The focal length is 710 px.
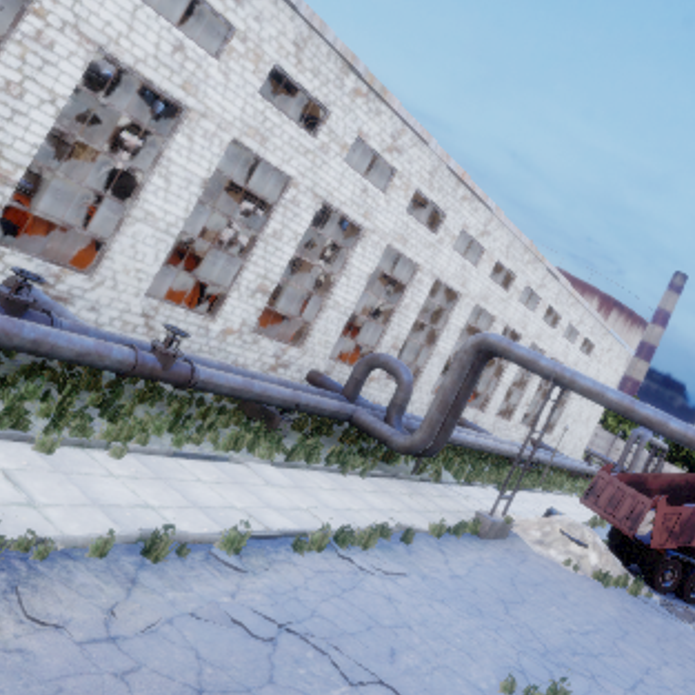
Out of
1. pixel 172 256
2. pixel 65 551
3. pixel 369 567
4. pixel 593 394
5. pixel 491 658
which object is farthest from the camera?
pixel 172 256

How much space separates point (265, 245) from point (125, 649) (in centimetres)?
1664

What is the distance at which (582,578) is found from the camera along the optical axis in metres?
21.0

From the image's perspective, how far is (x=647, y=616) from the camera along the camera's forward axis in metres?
20.1

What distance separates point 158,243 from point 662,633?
57.6 ft

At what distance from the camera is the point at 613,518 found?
23670 millimetres

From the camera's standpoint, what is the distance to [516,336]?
42547 millimetres

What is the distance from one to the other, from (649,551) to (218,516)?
56.3ft

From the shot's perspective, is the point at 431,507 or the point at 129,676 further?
the point at 431,507

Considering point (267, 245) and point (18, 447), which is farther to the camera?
point (267, 245)

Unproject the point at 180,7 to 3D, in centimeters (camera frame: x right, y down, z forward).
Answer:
(-623, -1326, 2818)

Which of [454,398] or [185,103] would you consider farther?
[454,398]

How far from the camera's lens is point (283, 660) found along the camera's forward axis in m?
9.55

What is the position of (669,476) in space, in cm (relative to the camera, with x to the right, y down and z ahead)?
(1264, 505, 2649)

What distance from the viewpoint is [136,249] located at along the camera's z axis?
2055cm

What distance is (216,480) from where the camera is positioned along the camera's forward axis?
1502cm

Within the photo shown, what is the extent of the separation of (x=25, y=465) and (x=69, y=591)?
134 inches

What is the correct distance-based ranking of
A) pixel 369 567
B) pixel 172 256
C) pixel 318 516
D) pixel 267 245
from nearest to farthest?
pixel 369 567, pixel 318 516, pixel 267 245, pixel 172 256

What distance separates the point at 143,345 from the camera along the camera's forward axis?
17793 millimetres

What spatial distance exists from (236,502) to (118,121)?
94.5 ft

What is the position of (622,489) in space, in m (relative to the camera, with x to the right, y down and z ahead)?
(9.68, 4.95, 24.00)

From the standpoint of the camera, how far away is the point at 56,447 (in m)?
12.7

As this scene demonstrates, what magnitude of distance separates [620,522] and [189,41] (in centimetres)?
1968
